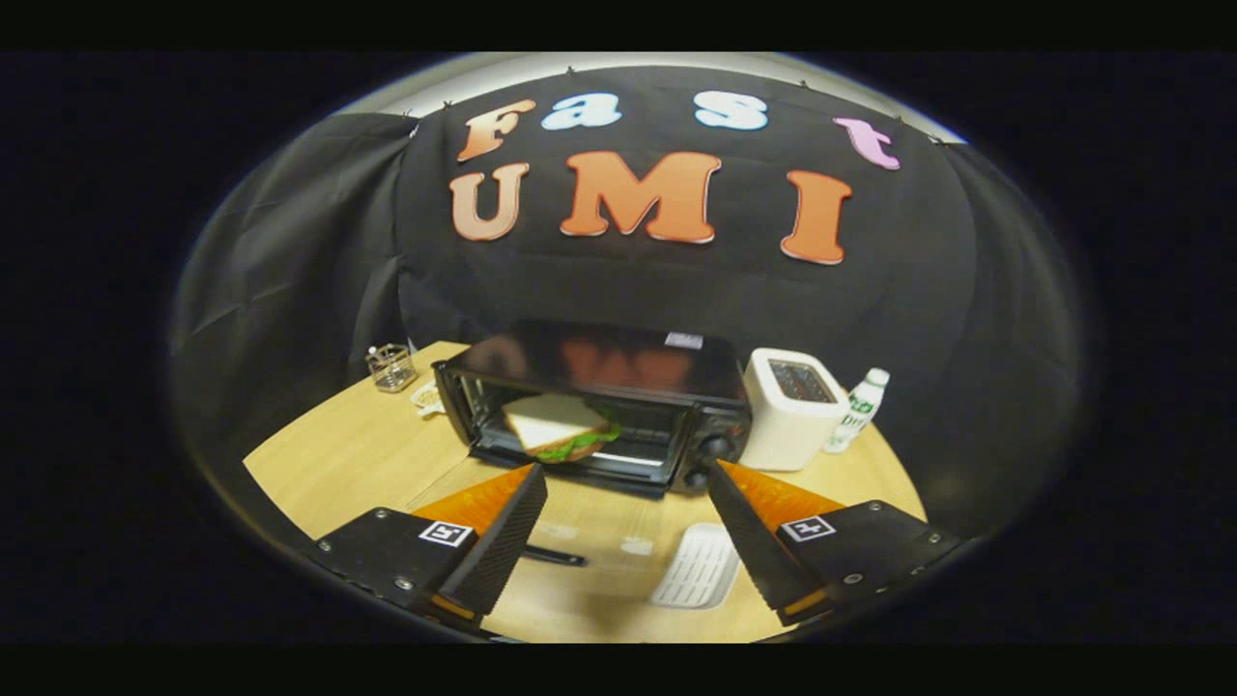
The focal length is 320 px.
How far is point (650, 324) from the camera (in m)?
0.791
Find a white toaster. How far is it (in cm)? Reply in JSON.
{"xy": [793, 406], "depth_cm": 34.2}
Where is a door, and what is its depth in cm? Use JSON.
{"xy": [581, 536], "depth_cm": 32.5}
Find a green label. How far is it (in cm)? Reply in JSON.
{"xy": [860, 408], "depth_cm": 38.8}
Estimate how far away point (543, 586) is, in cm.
24.8
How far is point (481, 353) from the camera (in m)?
0.390
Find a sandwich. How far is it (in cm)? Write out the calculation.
Location: (563, 428)
Endpoints: (517, 435), (604, 418)
Span in pixels = sqrt((604 - 517)^2 + (435 - 418)^2) = 89 px
Actual span: about 11.2 cm
Distance = focal length * actual span / span in pixels = 320 * 11.2 / 89 = 40.3 cm
